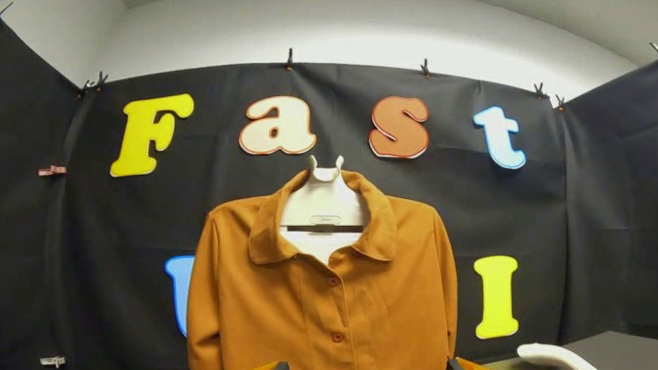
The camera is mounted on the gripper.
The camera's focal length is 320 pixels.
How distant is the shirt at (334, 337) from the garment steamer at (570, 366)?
0.417 m
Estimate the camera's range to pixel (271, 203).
0.496 m
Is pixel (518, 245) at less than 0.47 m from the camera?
nope
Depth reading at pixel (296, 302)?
0.436 m
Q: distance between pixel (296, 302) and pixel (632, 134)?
1.285 m
